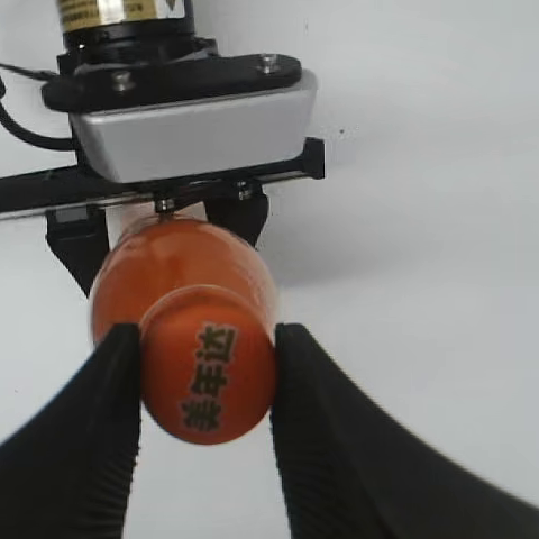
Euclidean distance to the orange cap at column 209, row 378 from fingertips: 1.4 centimetres
